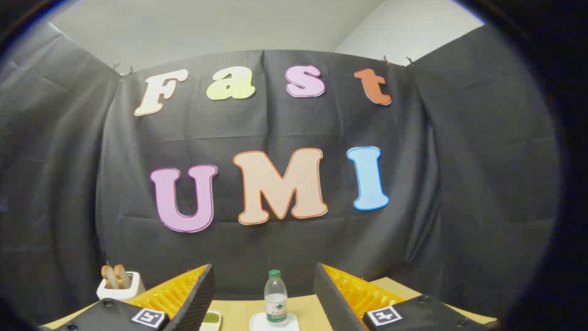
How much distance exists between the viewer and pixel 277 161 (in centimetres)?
72.8

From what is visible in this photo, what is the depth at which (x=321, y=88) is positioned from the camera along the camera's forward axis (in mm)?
829

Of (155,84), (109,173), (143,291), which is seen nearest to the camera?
(143,291)

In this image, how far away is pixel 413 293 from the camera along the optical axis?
49.0cm

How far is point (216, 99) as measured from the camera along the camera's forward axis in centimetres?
75.1

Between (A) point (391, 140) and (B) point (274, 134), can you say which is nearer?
(B) point (274, 134)

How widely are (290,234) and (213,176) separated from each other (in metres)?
0.365

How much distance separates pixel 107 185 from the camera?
0.588 m

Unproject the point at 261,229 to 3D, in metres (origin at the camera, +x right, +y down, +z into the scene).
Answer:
(-0.109, 0.255, 0.664)

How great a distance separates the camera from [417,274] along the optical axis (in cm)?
67.5

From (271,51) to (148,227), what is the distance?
1.063 meters

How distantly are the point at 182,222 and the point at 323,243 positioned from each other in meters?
0.526

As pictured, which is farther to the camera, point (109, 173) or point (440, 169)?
point (440, 169)

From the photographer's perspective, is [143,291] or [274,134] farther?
[274,134]

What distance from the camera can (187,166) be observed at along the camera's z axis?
673 mm

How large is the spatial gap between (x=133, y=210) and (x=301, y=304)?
75.2 centimetres

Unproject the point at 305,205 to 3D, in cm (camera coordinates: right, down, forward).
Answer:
(4.1, 16.0, 70.5)

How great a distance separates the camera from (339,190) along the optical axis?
0.736 metres

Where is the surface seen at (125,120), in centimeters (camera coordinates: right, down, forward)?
(-75.0, -26.7, 66.6)

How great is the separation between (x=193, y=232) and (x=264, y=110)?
594 mm

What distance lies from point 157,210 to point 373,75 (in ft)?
3.991

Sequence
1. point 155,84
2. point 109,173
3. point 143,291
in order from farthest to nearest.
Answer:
point 155,84 > point 109,173 > point 143,291

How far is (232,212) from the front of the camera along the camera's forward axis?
0.661 meters
